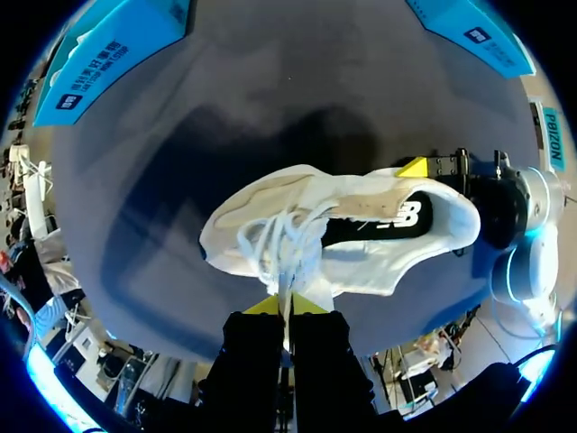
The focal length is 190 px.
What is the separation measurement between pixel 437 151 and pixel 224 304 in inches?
15.82

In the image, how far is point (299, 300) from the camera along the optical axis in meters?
0.097

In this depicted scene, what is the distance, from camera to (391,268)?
152mm

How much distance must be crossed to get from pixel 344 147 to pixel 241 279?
0.728 ft

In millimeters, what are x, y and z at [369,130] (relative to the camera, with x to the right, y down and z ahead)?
(100, -110, 197)

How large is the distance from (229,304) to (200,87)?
31.9cm

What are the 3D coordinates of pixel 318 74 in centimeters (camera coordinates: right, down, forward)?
(3.9, -17.8, 17.9)

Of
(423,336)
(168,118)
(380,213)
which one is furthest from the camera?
(423,336)

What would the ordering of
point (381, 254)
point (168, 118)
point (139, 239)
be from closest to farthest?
1. point (381, 254)
2. point (168, 118)
3. point (139, 239)

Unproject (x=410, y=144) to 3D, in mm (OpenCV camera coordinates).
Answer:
(164, -101, 199)

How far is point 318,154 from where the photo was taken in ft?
0.686

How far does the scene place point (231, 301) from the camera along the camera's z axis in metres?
0.271

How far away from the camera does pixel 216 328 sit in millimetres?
293

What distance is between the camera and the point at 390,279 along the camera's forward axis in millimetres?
140

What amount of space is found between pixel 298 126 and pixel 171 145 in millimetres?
168

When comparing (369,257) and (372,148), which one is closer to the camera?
(369,257)

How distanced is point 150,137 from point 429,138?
39.7 centimetres

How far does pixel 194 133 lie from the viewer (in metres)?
0.203

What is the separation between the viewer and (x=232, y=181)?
0.722 feet

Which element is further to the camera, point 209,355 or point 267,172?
point 209,355

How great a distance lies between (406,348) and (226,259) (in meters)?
2.243

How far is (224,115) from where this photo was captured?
197 mm

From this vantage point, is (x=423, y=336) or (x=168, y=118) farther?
(x=423, y=336)
